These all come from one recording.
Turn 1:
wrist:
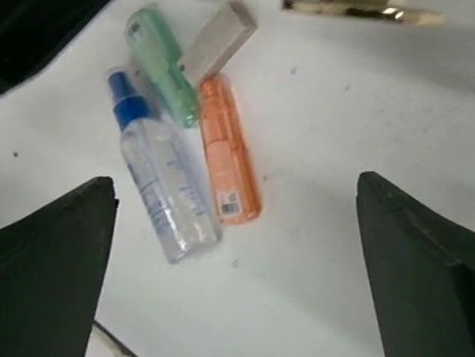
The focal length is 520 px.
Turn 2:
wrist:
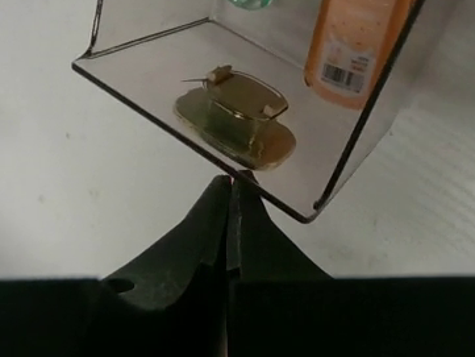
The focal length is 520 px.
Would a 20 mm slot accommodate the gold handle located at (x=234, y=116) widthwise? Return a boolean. false
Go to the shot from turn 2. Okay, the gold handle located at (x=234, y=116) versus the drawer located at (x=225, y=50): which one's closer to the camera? The gold handle, by the look of it.
